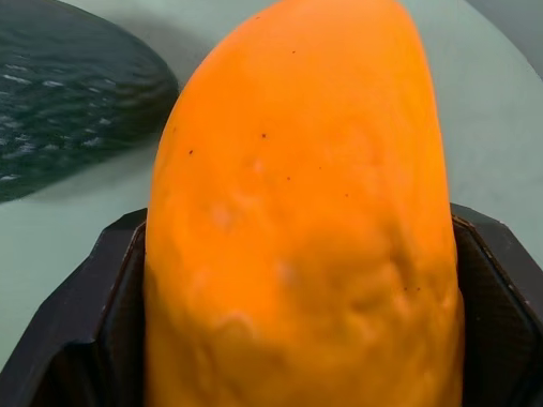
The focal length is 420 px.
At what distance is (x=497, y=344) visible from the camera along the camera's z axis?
0.219 ft

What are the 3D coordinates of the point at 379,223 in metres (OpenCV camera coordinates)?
(0.015, 0.003, 0.062)

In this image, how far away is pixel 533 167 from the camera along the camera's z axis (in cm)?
11.6

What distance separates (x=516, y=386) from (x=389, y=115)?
4.3 centimetres

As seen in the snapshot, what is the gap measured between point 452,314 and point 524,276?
0.47 inches

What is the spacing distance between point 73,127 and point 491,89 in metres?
0.111

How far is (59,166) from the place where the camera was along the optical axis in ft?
0.327

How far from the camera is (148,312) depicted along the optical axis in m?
0.069

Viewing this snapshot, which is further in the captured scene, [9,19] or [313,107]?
[9,19]

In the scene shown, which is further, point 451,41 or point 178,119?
point 451,41

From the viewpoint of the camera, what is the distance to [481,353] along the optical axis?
70 millimetres

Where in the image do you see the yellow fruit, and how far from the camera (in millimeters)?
(296, 196), 61 millimeters

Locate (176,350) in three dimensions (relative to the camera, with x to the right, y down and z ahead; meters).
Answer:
(-0.014, 0.022, 0.063)

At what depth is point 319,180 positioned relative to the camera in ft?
0.201

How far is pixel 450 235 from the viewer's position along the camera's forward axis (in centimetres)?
7.2

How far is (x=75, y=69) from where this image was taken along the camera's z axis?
0.094 meters

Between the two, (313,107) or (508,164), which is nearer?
(313,107)

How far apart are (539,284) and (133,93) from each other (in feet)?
0.301
